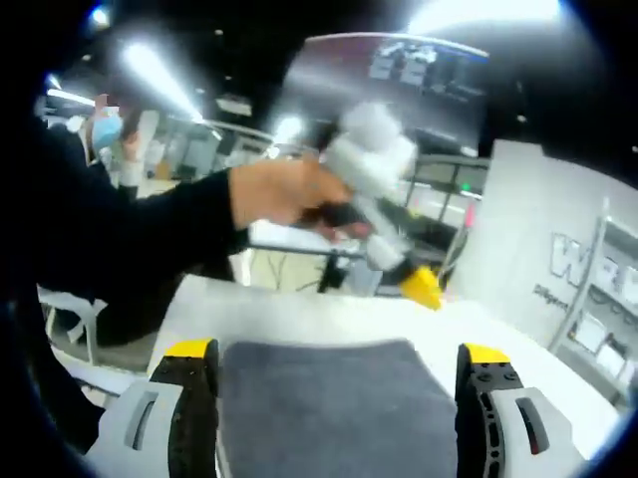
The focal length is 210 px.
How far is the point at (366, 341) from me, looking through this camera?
about 0.376 m

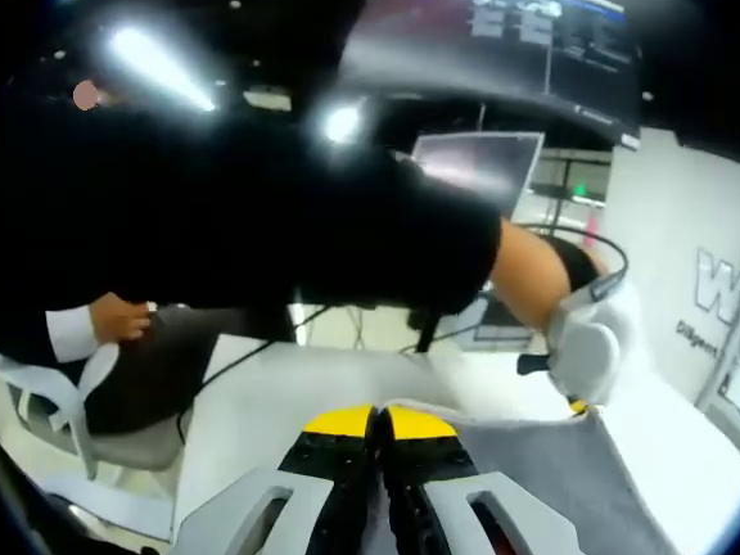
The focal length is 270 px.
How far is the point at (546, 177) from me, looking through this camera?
about 3.109 m

